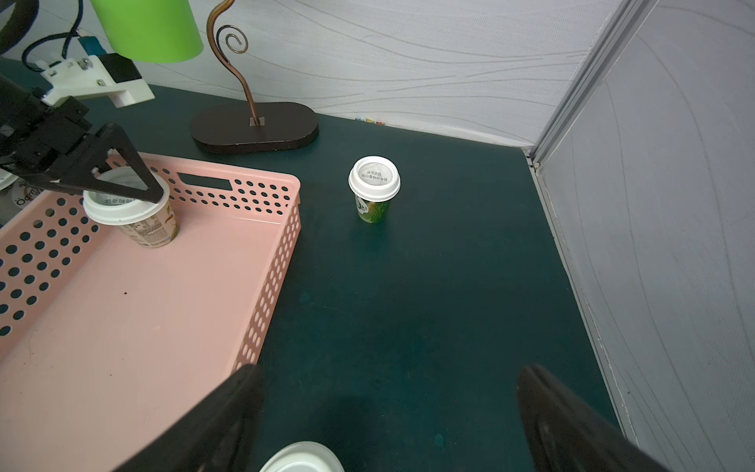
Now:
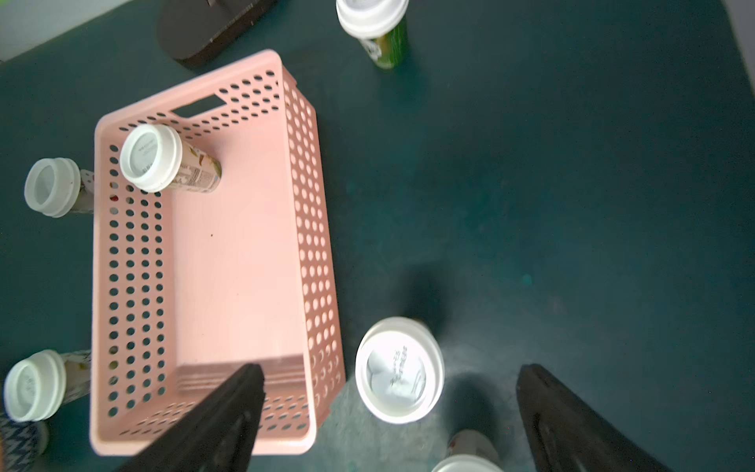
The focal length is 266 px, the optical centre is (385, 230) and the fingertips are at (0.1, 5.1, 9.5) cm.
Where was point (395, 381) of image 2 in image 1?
out of view
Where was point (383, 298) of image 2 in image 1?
[294, 426]
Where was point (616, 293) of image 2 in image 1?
out of view
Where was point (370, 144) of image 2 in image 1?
[334, 269]
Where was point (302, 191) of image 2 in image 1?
[266, 286]
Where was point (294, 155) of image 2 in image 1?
[275, 253]
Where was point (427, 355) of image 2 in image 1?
out of view
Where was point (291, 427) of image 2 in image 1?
out of view
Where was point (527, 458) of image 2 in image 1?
out of view
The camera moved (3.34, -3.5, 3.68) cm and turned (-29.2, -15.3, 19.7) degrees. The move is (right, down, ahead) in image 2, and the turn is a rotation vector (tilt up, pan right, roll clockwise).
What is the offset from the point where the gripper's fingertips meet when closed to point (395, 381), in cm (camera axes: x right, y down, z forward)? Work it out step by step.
Match in image 1: out of view, so can't triangulate
Depth ≈ 20.3 cm
Right of the camera ≈ 0.8 cm
Down from the camera ≈ 10.8 cm
Offset = (right, down, depth) − fingertips = (0.8, 10.8, 20.3) − (0.1, 5.1, 9.5) = (0.7, 5.7, 10.8) cm
Is that point where the fingertips would close? no
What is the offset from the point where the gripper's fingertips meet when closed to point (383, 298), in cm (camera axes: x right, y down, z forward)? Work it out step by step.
Match in image 1: (294, 426)
Lens distortion: small, but non-square pixels can throw off triangulation
Depth ≈ 29.0 cm
Right of the camera ≈ -0.1 cm
Down from the camera ≈ 6.9 cm
Offset = (right, down, depth) − fingertips = (-0.1, 6.9, 29.0) − (0.1, 5.1, 9.5) = (-0.2, 1.8, 19.5) cm
Is that point where the fingertips would close? no
